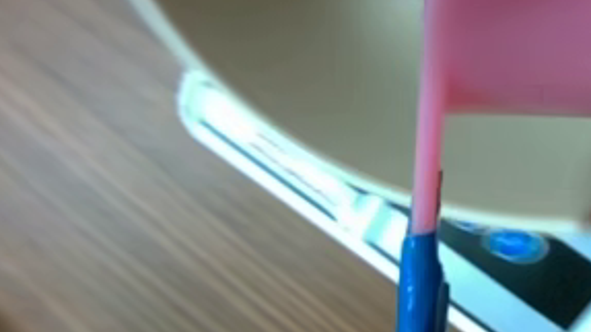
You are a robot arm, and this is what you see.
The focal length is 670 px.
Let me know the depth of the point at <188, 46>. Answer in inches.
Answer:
About 4.8 in
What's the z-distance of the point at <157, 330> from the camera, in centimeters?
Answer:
About 29.3 cm
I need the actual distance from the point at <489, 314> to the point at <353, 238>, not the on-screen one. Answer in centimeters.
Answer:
About 4.9 cm
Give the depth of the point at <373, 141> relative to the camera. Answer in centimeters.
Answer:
About 11.6 cm
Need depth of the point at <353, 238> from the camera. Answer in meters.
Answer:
About 0.212 m
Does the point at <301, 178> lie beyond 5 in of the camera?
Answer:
Yes
